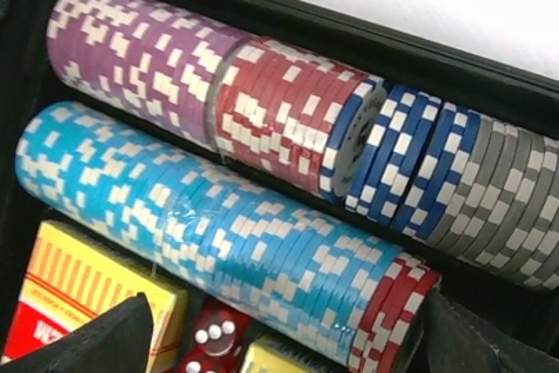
> What width must the gripper clear to close on the poker chip located at <291, 265>?
In reality, the poker chip located at <291, 265> is 1.5 inches wide.
